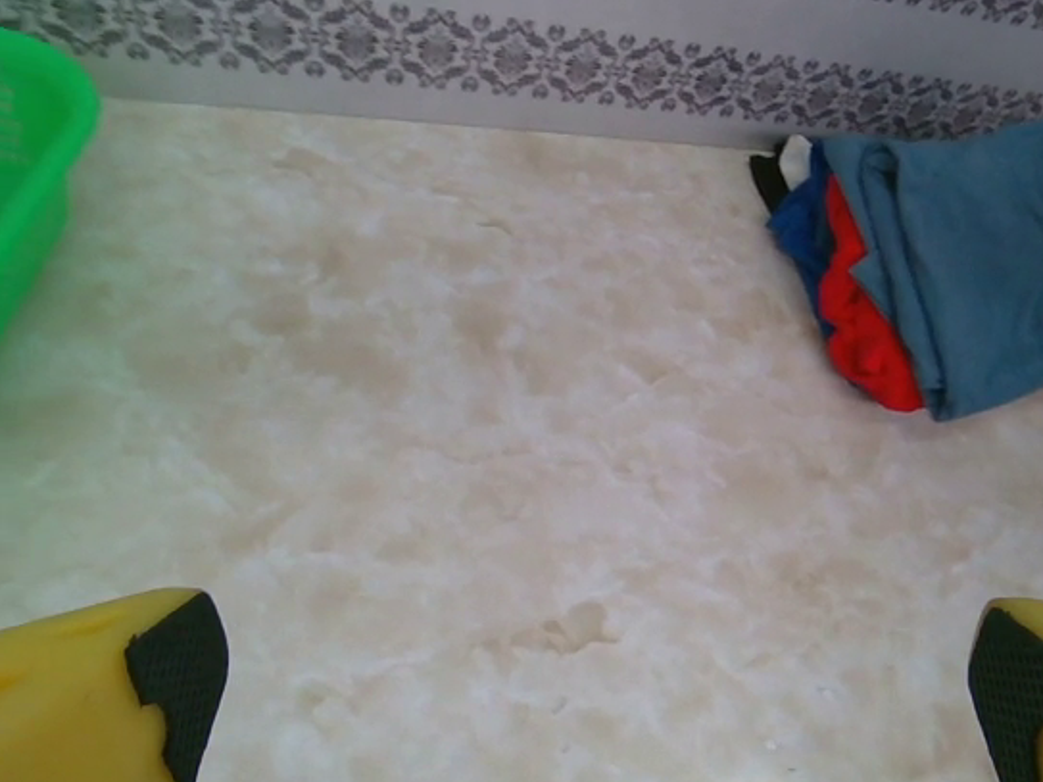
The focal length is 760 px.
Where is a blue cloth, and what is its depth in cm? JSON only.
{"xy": [997, 264], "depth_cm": 56.4}
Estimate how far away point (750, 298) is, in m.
0.628
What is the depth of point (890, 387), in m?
0.560
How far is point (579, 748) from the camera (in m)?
0.403
